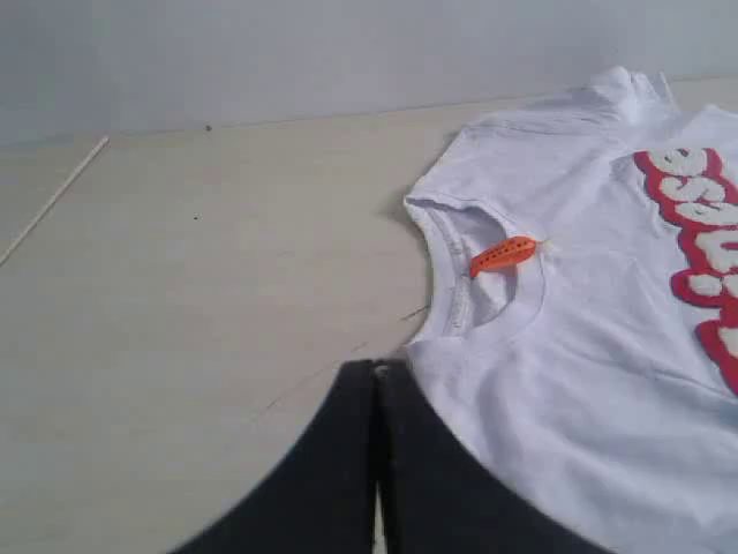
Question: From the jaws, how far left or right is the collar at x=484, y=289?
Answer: Probably 7.9 cm right.

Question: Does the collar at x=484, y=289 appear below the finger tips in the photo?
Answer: Nope.

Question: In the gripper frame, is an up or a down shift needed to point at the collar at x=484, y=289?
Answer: Shift down.

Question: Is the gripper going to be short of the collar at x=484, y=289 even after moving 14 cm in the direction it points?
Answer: yep

